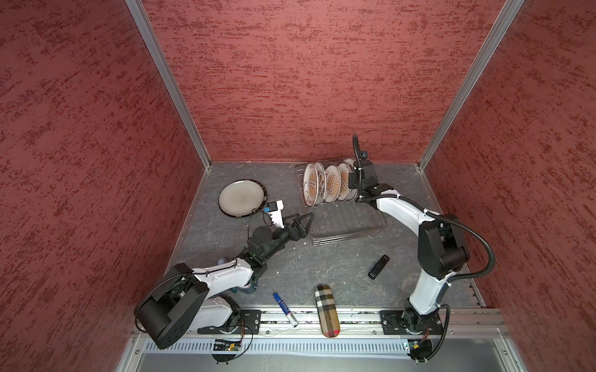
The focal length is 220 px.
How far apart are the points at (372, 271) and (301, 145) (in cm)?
69.0
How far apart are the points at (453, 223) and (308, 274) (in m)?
0.543
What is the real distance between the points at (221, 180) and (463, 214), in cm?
114.1
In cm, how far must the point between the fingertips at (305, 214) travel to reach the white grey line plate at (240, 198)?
40.8
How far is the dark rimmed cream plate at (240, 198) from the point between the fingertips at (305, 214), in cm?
40.7
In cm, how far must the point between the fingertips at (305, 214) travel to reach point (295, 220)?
10.3
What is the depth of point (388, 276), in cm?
86.3
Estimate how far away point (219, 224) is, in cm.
100.0
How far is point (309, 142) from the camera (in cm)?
117.2
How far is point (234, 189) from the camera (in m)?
1.098
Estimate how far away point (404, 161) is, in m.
1.288
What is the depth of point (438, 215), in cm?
53.5
